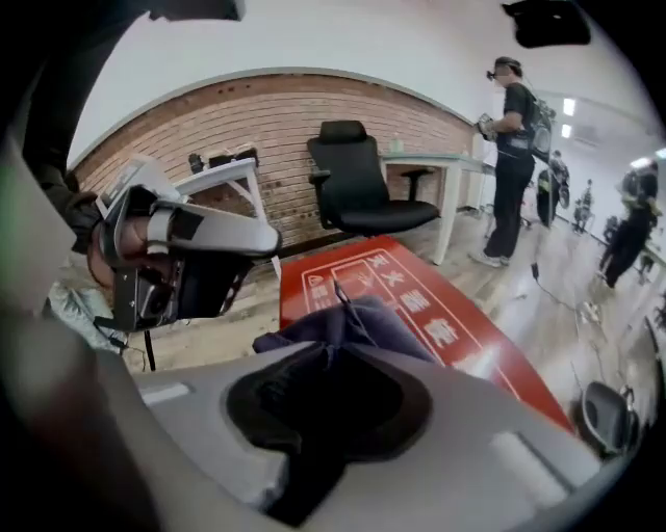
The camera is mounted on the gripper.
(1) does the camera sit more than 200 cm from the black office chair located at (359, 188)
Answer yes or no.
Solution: no
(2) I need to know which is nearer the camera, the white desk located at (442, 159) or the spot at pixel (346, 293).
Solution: Going with the spot at pixel (346, 293).
